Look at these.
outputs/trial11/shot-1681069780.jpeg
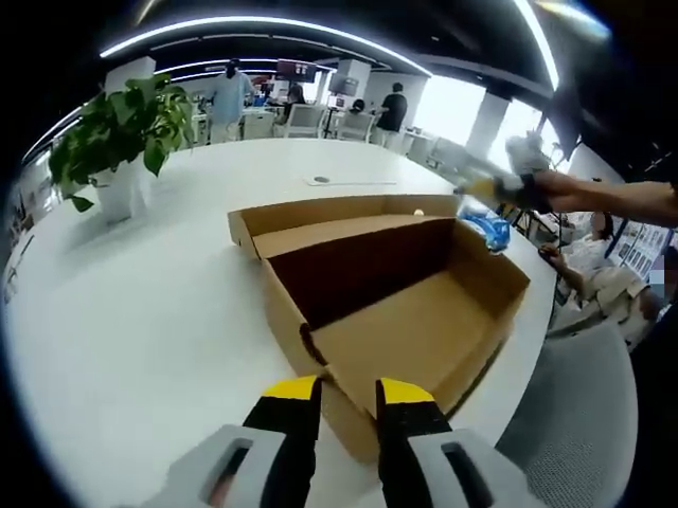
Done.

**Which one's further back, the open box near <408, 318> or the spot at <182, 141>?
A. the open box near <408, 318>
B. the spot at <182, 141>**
B

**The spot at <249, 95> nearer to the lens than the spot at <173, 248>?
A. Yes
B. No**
B

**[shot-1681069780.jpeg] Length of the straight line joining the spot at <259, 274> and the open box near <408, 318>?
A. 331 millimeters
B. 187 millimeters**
B

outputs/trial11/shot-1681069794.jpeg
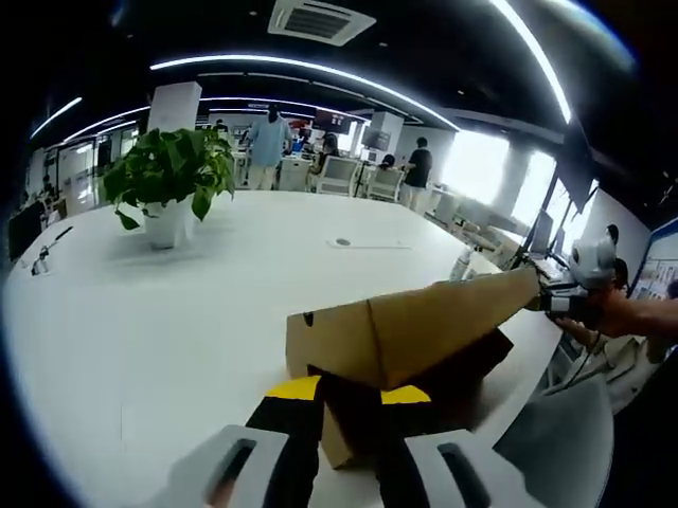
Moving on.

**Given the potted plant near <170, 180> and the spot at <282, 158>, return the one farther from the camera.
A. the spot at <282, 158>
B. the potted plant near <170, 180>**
A

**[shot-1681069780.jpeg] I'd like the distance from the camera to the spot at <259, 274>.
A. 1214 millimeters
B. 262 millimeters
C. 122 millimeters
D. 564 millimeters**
B

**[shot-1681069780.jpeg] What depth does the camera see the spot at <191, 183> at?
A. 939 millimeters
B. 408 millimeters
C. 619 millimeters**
B

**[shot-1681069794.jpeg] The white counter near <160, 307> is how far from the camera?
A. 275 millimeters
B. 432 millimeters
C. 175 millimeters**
A

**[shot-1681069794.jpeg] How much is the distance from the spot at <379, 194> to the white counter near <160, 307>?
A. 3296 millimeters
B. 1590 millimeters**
A

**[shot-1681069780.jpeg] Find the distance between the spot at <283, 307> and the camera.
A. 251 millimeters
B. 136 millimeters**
B

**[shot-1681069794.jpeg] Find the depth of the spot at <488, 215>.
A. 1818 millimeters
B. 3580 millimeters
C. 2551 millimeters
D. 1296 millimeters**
B

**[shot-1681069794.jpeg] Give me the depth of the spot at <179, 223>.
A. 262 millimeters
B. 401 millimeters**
B

